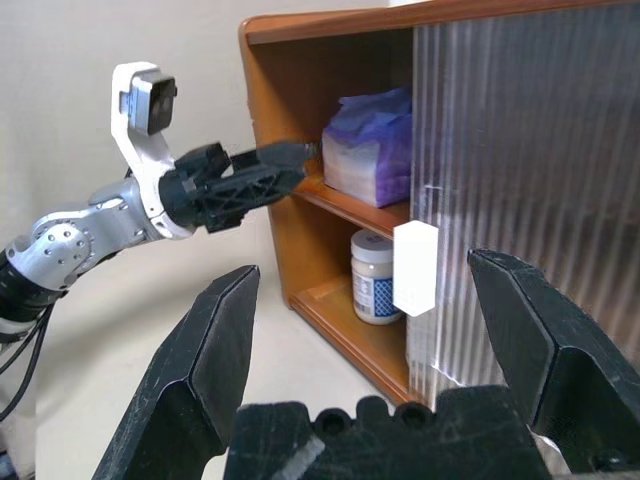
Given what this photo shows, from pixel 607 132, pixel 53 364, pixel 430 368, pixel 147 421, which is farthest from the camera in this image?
pixel 53 364

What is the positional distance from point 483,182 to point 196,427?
0.185 m

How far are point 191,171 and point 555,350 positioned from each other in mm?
264

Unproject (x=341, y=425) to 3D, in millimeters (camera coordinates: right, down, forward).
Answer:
(5, 31, 64)

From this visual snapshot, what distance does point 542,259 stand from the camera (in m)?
0.191

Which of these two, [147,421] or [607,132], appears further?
[607,132]

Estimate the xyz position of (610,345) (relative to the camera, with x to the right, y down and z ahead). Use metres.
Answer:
(0.051, 0.018, 0.067)

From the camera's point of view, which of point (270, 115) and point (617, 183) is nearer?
point (617, 183)

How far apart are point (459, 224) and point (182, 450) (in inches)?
7.64

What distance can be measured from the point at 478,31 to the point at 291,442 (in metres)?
0.197

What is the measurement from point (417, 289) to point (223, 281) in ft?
0.571

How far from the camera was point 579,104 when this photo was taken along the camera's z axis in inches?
6.28

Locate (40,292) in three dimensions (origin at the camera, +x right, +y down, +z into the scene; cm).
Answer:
(-20.6, 4.0, 29.2)

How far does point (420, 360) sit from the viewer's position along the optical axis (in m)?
0.283

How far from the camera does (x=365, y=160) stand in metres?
0.309

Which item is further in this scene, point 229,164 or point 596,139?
point 229,164

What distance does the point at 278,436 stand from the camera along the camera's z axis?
0.061 meters

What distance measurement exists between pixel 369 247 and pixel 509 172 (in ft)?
0.591

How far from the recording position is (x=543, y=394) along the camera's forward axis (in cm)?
7.1

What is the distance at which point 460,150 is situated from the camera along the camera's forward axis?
211 millimetres

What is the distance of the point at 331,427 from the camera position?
0.064 metres

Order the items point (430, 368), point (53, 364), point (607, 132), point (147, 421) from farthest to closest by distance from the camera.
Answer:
point (53, 364)
point (430, 368)
point (607, 132)
point (147, 421)

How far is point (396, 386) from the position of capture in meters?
0.311
